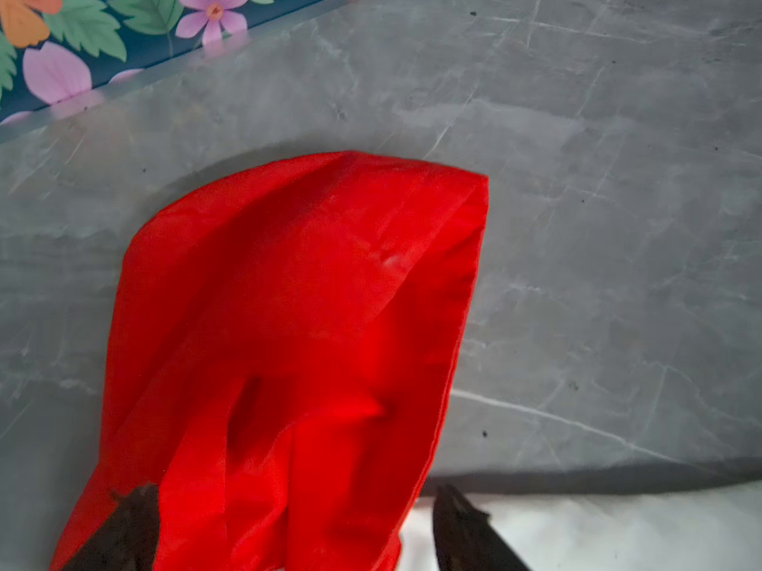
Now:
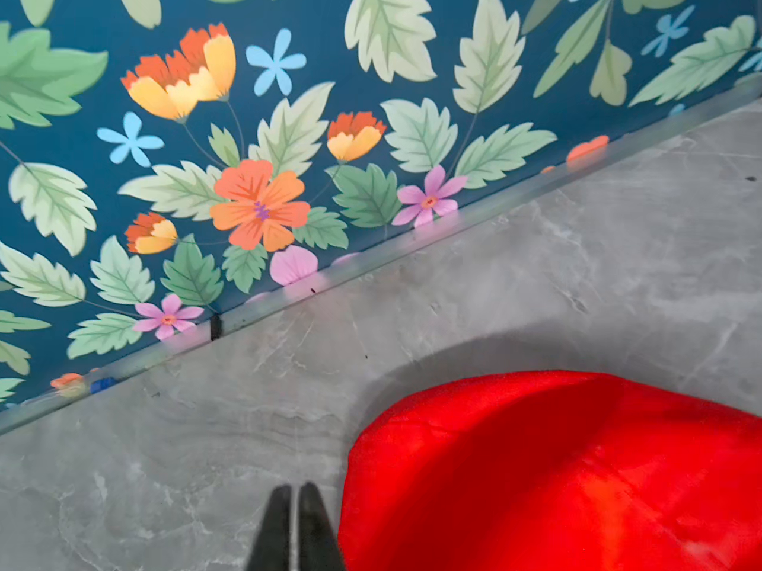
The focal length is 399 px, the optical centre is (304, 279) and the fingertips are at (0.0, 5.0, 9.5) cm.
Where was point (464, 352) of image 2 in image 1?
[241, 160]
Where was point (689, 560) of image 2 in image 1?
[384, 272]
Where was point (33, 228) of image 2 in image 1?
out of view
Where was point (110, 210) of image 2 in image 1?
out of view
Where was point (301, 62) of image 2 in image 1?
out of view
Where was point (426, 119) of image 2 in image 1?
out of view
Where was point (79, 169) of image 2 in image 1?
out of view
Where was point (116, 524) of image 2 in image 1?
out of view
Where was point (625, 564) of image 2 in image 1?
[340, 282]
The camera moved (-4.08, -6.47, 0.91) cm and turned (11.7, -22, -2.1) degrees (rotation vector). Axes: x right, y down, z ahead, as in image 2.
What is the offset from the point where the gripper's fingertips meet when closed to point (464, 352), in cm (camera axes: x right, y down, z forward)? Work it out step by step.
Match in image 1: (241, 160)
Lens distortion: small, but non-square pixels can throw off triangulation
Depth by eye ≈ 26.6 cm
Right of the camera ≈ 10.6 cm
Down from the camera ≈ 4.6 cm
Offset = (right, down, depth) - fingertips = (10.6, 4.6, 26.6) - (0.0, 5.0, 9.5) = (10.6, -0.4, 17.1) cm
Between the fingers? no
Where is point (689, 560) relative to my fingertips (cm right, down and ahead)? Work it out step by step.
Match in image 1: (384, 272)
Lens distortion: small, but non-square pixels can throw off triangulation
Depth by eye ≈ 13.9 cm
Right of the camera ≈ 13.5 cm
Down from the camera ≈ 9.2 cm
Offset = (right, down, depth) - fingertips = (13.5, 9.2, 13.9) - (0.0, 5.0, 9.5) = (13.5, 4.2, 4.4) cm
Between the fingers? no
